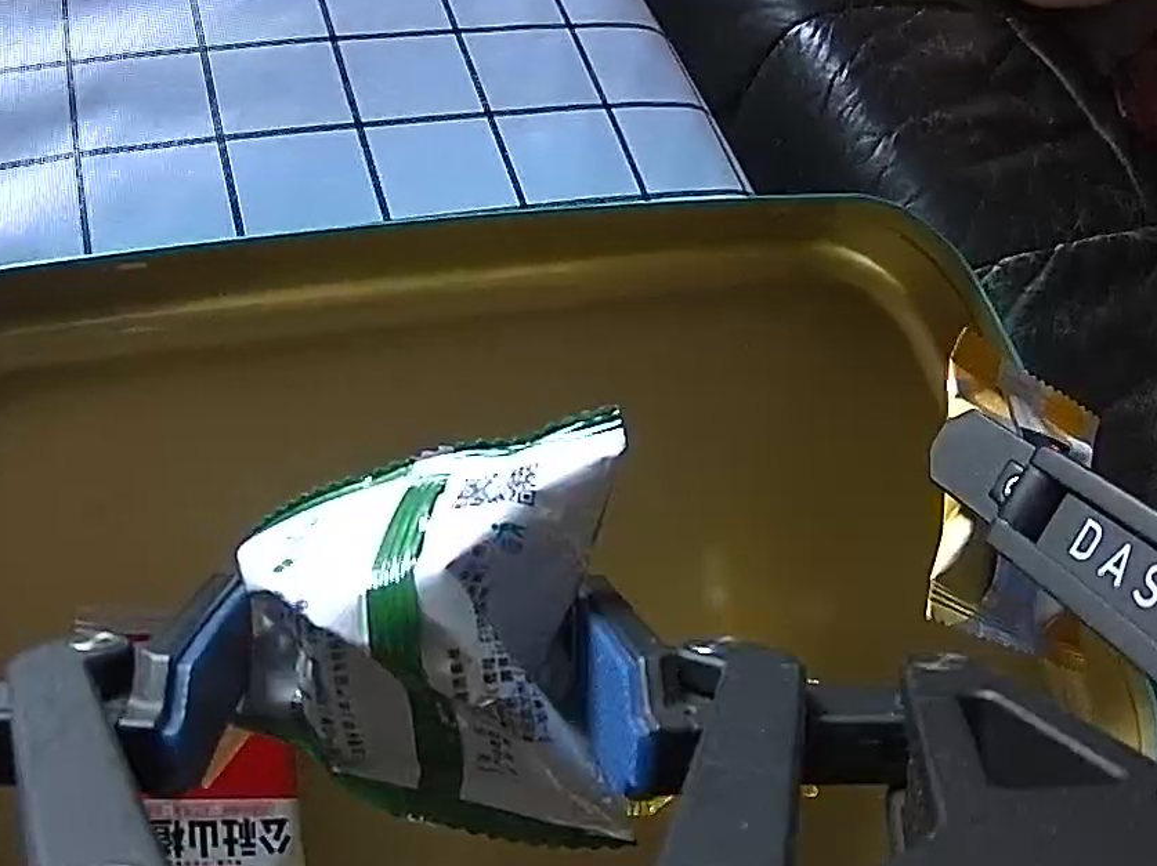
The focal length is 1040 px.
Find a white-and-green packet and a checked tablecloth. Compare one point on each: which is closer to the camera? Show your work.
White-and-green packet: pixel (449, 589), depth: about 11.6 cm
Checked tablecloth: pixel (62, 22), depth: about 28.5 cm
Compare the depths: 11.6 < 28.5
Answer: white-and-green packet
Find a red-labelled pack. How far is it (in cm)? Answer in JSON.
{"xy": [228, 823], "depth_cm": 18.5}
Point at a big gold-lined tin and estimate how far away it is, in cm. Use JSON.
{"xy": [145, 437], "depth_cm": 22.8}
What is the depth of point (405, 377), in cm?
25.2
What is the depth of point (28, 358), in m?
0.224
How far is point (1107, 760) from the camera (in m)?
0.069
